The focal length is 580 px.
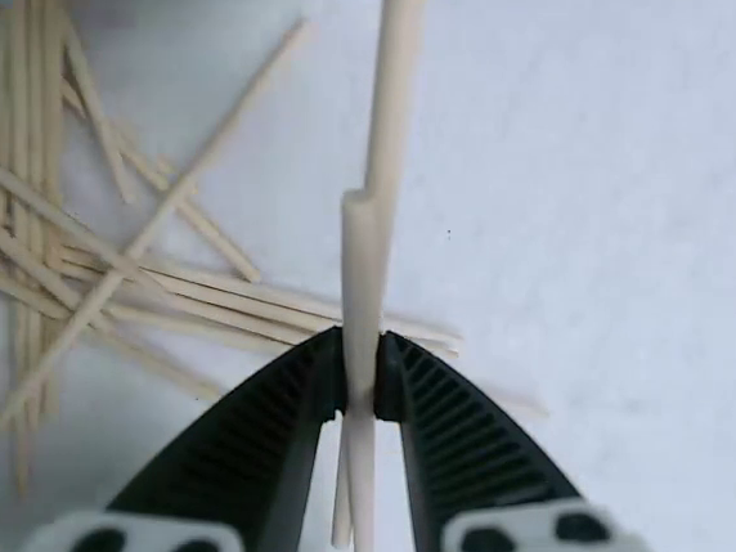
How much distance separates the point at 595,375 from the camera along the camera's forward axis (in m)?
0.225

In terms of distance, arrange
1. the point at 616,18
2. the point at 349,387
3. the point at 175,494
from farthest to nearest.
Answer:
the point at 616,18 → the point at 349,387 → the point at 175,494

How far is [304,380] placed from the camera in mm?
117

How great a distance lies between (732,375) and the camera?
224mm

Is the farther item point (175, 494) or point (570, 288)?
point (570, 288)

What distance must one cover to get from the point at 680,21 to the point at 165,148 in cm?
19.2

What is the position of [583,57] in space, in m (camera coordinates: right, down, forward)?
(0.078, -0.079, 0.208)

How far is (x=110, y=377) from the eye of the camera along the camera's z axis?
0.228 metres

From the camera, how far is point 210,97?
21.2 centimetres

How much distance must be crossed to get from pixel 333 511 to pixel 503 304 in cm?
10.5

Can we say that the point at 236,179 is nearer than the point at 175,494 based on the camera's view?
No

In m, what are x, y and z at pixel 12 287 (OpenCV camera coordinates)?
(-0.131, 0.004, 0.222)

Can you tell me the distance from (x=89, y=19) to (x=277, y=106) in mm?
71

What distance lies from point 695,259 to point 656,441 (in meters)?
0.074

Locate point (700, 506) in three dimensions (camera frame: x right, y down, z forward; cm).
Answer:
(13.6, 9.4, 23.1)

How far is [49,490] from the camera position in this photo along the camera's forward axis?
23.4 cm

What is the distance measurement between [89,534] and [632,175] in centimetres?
20.5

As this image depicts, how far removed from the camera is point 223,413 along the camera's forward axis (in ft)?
0.347

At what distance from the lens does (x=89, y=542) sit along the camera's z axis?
2.97 inches

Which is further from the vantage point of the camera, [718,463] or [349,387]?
[718,463]

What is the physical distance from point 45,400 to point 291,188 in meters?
0.125

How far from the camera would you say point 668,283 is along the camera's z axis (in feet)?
0.720

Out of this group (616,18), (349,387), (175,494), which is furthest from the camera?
(616,18)
